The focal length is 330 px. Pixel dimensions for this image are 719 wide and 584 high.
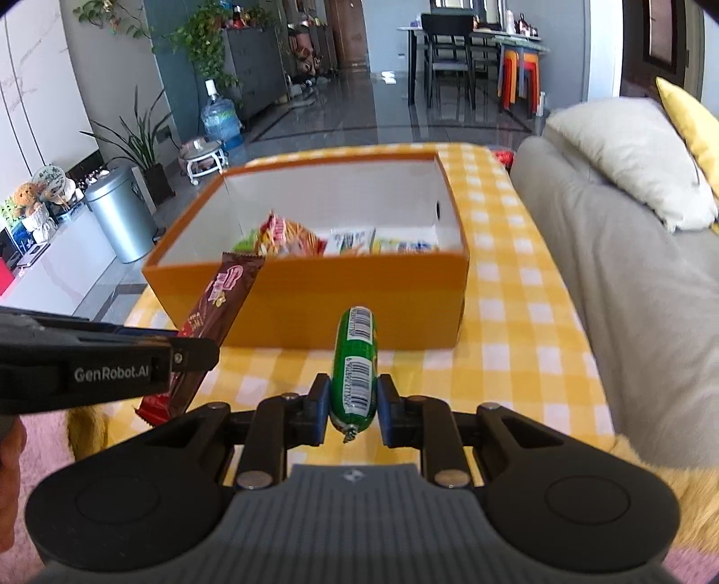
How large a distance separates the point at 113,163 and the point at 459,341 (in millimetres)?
2021

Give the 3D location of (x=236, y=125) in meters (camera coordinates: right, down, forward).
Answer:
(-0.877, -1.323, 2.148)

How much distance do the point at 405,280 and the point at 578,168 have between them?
66.3cm

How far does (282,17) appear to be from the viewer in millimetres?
3229

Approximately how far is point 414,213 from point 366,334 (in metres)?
0.328

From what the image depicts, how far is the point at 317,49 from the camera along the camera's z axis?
4183mm

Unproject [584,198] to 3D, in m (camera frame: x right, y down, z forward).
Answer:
(0.451, -0.205, 0.527)

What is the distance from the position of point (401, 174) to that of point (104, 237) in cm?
151.3

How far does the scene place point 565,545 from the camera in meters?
0.034

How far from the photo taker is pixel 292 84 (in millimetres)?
3363

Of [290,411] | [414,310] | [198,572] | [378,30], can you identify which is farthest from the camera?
[378,30]

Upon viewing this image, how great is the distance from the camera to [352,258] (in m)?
0.240

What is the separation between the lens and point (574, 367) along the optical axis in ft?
0.884

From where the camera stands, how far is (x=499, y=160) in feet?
2.920

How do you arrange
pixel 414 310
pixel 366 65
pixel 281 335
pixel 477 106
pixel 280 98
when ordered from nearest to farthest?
1. pixel 414 310
2. pixel 281 335
3. pixel 477 106
4. pixel 280 98
5. pixel 366 65

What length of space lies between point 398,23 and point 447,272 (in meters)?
4.719

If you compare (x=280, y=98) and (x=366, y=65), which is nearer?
(x=280, y=98)

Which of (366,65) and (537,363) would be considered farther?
(366,65)

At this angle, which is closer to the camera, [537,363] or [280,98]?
[537,363]

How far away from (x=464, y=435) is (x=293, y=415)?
51 mm

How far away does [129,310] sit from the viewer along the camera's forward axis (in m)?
1.041

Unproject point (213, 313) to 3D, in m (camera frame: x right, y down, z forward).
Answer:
(-0.081, 0.006, 0.183)

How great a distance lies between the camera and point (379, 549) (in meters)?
0.040
